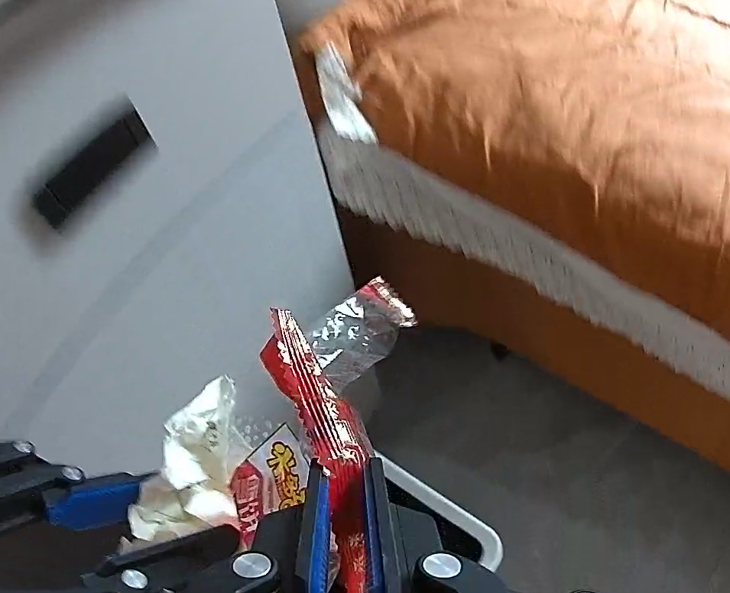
Which is further into the scene, the surface at [285, 524] or the surface at [633, 575]?
Options: the surface at [633, 575] | the surface at [285, 524]
Answer:
the surface at [633, 575]
In this picture, how far from the camera is the surface at [640, 317]?
Options: 17.8in | 4.0in | 37.6in | 8.4in
Answer:
17.8in
What depth does the camera see the surface at [457, 69] at?
Options: 8.6in | 13.5in | 5.5in | 21.2in
Answer:
21.2in
Distance of the surface at [62, 169] from the lens?
Options: 5.0in | 12.0in | 7.7in
Answer:
7.7in
Guess how far the surface at [494, 272] is from the lens.
Options: 183.0in | 44.8in | 22.1in | 90.5in
Answer:
22.1in
How far are the surface at [640, 317] and the surface at [633, 575] from each other?
Options: 10.3in | 19.5in
Answer:
19.5in
is the surface at [18, 507] further away than 9in from cam
Options: No | Yes
Answer:
No
